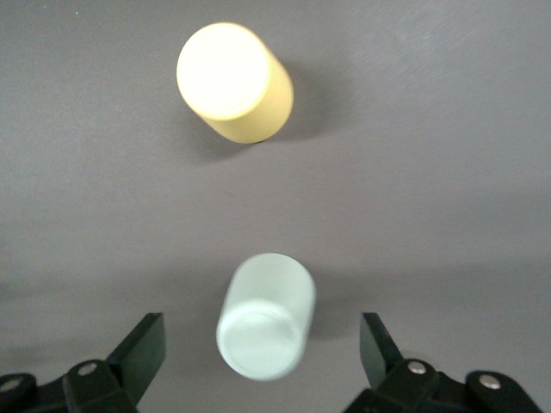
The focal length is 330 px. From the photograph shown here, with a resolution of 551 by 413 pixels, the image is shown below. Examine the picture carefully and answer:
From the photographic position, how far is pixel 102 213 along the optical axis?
0.29 m

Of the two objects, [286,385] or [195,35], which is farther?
[286,385]

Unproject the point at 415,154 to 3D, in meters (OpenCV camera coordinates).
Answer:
(0.112, -0.043, 0.270)

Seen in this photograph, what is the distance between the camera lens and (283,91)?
0.770ft

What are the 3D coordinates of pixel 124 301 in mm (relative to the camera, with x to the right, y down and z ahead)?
(-140, 85, 302)

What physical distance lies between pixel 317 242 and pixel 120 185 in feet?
0.58

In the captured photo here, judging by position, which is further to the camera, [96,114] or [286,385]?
[286,385]

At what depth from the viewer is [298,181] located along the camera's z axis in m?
0.28

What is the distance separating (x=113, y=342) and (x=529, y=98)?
413 mm

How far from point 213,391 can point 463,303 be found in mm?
238

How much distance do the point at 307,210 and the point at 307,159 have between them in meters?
0.04

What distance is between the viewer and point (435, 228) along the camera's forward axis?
0.907ft

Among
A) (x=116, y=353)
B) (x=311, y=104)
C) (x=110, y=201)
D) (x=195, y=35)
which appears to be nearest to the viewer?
(x=116, y=353)

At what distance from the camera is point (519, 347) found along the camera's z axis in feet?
0.94

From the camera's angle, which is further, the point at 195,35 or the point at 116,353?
the point at 195,35

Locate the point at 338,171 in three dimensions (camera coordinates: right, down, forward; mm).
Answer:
(50, -30, 276)

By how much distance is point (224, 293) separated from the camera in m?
0.29

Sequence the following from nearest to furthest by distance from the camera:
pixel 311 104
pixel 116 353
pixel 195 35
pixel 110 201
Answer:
pixel 116 353
pixel 195 35
pixel 311 104
pixel 110 201

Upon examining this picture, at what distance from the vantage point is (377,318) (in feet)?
0.46

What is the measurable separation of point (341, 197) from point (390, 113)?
0.257ft

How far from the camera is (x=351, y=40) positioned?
26.2cm

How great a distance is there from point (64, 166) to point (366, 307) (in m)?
0.29

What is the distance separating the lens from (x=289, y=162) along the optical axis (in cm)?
27.7
